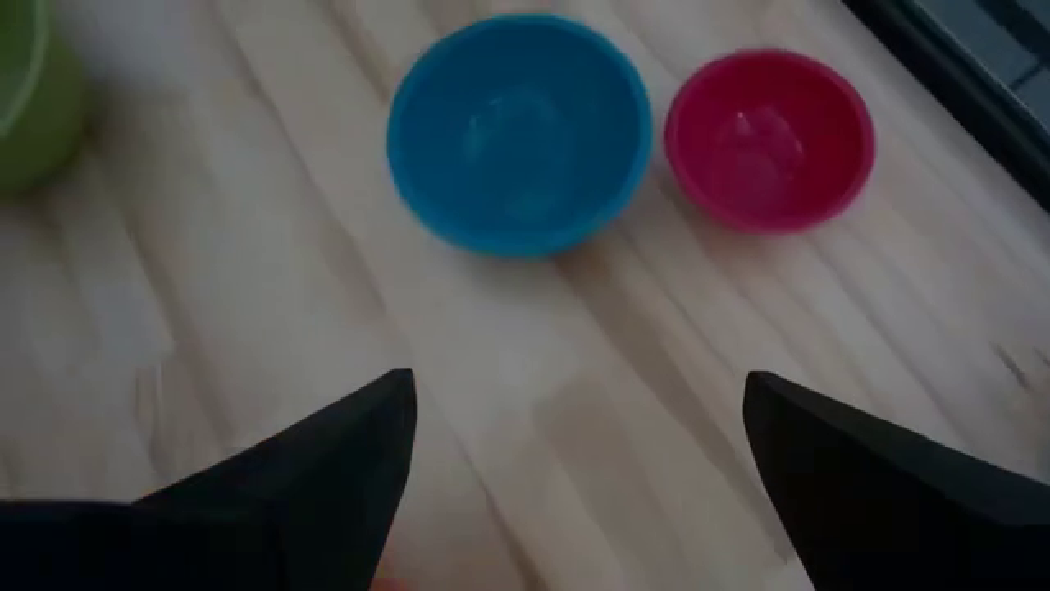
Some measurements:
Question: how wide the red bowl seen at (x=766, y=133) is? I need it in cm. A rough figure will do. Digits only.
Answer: 12

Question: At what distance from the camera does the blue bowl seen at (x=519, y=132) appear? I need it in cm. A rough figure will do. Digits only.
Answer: 36

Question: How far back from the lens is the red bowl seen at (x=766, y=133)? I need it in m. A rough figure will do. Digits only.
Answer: 0.34

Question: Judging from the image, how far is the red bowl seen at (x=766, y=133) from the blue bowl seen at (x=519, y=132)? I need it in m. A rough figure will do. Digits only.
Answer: 0.16

